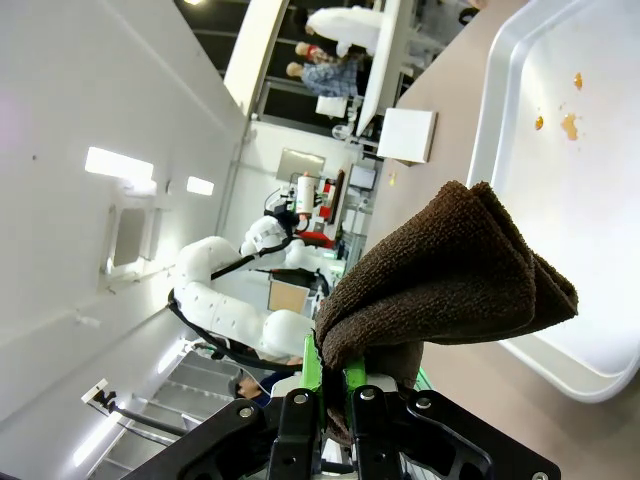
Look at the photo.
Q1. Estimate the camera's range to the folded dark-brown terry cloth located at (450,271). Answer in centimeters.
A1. That's 10.5 cm.

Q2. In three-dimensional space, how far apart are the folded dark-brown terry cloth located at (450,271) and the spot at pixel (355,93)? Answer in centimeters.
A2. approx 449.4 cm

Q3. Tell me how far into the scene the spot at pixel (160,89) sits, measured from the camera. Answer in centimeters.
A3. Close to 292.9 cm.

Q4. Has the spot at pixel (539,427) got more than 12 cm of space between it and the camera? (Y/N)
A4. Y

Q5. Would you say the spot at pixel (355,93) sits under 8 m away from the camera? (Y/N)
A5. Y

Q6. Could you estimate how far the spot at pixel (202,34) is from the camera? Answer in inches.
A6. Approximately 184.3 in.

